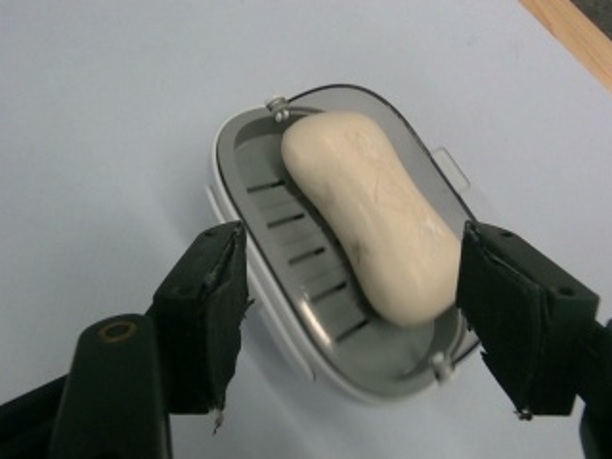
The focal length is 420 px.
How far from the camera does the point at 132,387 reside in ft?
0.182

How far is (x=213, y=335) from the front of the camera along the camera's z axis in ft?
0.241

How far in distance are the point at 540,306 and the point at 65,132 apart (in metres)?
0.223

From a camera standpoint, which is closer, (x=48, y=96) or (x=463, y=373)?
(x=463, y=373)

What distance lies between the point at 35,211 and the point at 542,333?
0.213 m

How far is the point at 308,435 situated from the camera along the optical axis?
180mm

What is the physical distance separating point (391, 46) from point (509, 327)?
213 mm

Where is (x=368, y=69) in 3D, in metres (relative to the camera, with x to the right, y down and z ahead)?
(0.036, -0.093, 0.240)

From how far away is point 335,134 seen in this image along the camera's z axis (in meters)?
0.175

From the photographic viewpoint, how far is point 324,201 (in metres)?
0.173

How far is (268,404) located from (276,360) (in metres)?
0.019

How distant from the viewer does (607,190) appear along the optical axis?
23.1 centimetres

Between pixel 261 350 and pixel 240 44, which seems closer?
pixel 261 350

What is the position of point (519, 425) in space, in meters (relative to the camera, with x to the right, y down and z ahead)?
(0.099, 0.091, 0.188)

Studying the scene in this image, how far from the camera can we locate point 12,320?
0.603 ft

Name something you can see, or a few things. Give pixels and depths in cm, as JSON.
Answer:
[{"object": "grey-and-white slotted soap dish", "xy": [297, 238], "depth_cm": 17.0}]

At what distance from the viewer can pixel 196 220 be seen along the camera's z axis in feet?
0.669

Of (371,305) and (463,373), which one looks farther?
(463,373)
